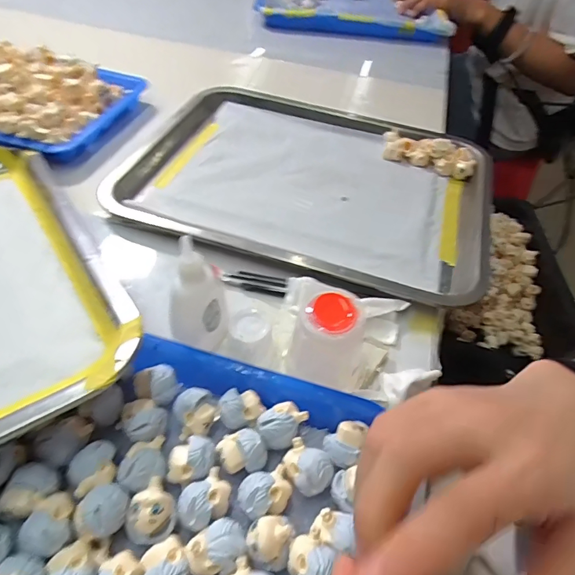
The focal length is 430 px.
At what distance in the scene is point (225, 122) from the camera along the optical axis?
509 mm

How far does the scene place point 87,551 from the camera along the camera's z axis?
0.214 m

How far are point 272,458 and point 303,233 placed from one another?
20.9 centimetres

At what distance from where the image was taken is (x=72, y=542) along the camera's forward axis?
217mm

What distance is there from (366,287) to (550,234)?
1076mm

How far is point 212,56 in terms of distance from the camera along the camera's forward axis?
65.7 centimetres

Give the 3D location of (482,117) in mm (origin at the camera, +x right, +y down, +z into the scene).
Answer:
(421, -368, 914)

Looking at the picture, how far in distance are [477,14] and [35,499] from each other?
94.4cm

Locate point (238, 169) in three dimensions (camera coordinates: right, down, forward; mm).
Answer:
(-52, -125, 456)

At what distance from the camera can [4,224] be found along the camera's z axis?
0.357m

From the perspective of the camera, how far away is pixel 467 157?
47.0 cm

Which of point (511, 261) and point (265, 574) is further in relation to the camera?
point (511, 261)

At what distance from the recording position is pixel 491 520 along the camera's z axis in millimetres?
139

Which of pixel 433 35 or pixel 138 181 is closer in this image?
pixel 138 181

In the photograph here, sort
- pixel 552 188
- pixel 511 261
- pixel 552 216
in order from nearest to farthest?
pixel 511 261 < pixel 552 188 < pixel 552 216

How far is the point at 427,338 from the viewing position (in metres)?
0.330

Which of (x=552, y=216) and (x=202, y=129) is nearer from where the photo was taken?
(x=202, y=129)

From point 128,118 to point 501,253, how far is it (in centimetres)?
55.6

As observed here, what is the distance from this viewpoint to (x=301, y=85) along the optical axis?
2.149ft

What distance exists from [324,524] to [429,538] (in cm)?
9.4

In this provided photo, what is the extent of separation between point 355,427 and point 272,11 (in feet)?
2.256

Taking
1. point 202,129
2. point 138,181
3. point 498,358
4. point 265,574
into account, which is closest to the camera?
point 265,574

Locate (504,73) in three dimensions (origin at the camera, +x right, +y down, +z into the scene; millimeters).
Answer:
(450, -445, 875)
